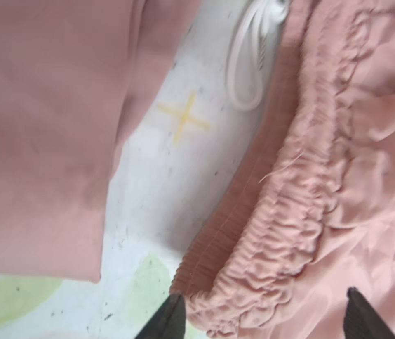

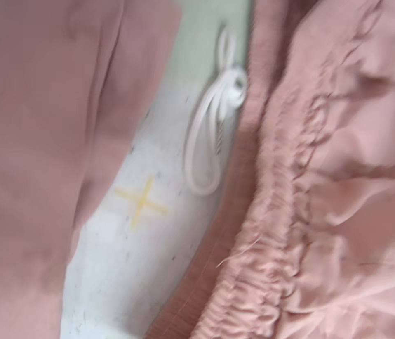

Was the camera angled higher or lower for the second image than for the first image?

higher

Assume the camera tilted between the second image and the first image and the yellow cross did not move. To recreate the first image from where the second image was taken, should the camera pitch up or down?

down

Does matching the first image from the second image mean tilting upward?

no

